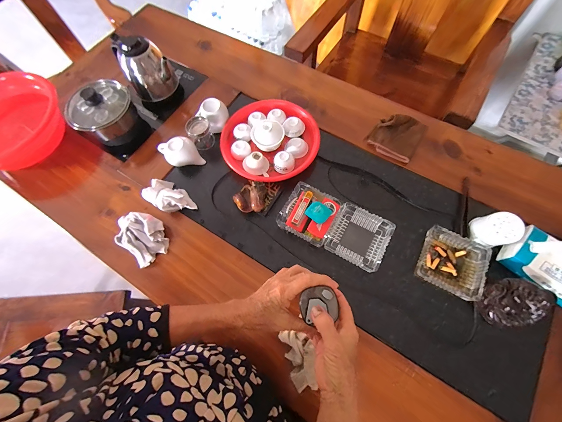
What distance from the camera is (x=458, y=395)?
1.465 ft

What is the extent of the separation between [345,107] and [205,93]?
44.9 centimetres

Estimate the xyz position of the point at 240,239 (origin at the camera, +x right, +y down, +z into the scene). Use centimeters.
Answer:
(-9.8, 6.9, 59.0)

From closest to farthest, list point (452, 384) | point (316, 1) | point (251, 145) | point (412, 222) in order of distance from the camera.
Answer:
point (452, 384)
point (412, 222)
point (251, 145)
point (316, 1)

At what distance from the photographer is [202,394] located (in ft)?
0.957

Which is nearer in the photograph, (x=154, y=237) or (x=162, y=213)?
(x=154, y=237)

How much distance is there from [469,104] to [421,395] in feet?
2.705

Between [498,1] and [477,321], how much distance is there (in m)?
1.295

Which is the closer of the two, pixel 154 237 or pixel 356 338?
pixel 356 338

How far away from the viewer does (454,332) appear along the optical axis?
0.490 m

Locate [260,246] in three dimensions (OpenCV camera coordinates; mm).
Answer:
(-49, 83, 576)

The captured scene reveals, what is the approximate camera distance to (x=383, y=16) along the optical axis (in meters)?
1.274

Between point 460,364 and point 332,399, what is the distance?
1.101ft

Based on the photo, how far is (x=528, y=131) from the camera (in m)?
0.836

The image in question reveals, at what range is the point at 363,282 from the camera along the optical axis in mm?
529

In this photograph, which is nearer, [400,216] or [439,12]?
[400,216]

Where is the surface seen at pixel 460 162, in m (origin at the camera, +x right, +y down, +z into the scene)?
(0.455, -0.124, 0.624)

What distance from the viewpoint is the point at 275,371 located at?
0.467 metres

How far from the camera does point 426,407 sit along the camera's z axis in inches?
17.60

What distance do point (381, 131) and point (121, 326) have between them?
26.66 inches

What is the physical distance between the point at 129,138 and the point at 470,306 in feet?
3.059

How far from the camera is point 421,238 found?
0.567 m

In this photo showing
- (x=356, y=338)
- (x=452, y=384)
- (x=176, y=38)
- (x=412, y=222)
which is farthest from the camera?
(x=176, y=38)
